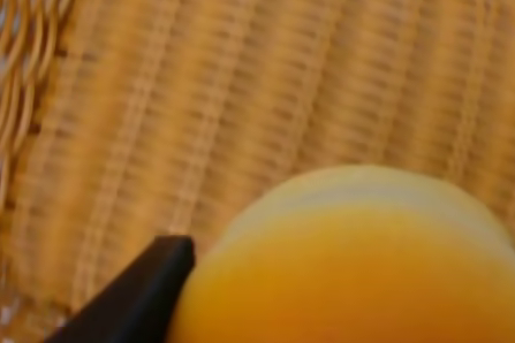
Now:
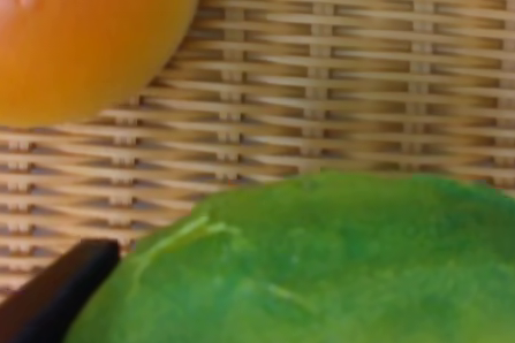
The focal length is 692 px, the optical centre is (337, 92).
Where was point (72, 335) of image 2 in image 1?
on the gripper
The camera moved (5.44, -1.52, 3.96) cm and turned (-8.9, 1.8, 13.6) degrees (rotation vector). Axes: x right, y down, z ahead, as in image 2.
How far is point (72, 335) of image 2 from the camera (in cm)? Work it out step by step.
In image 1: it moves with the camera, so can't triangulate
Depth ≈ 10.0 cm
